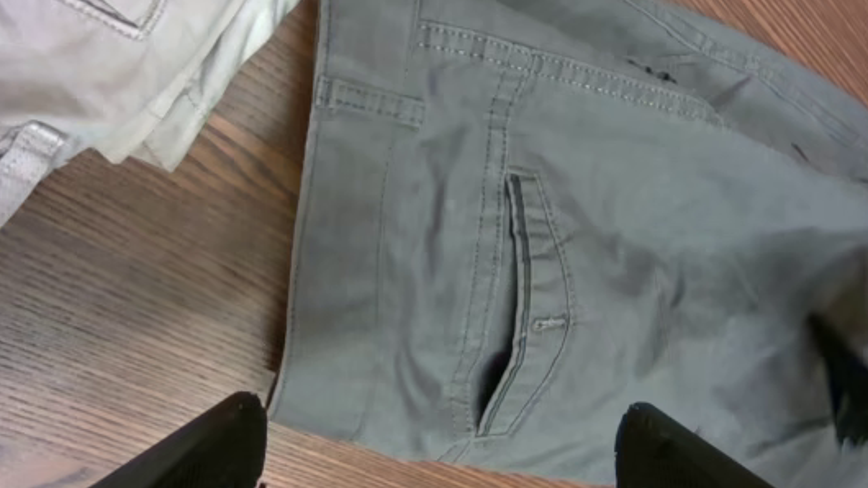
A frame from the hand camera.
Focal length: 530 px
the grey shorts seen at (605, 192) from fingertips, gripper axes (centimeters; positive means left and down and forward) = (-7.9, 2.5, 17.4)
